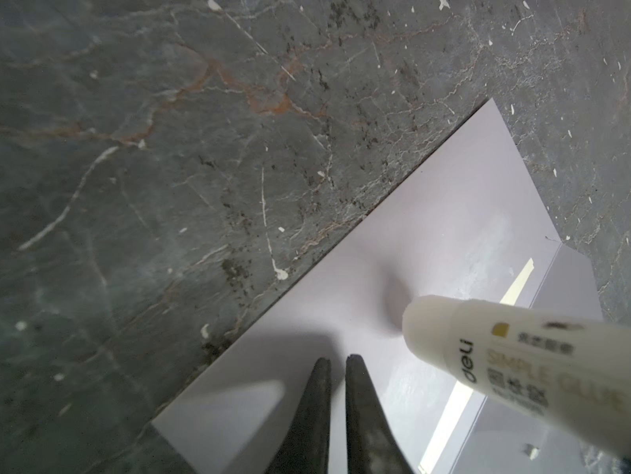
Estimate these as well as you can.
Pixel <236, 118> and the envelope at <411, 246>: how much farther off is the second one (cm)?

2.5 centimetres.

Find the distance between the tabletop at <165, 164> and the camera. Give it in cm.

8.6 centimetres.

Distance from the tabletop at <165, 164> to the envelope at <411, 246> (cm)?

10.1 centimetres.

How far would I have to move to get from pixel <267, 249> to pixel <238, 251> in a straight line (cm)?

1.0 centimetres.

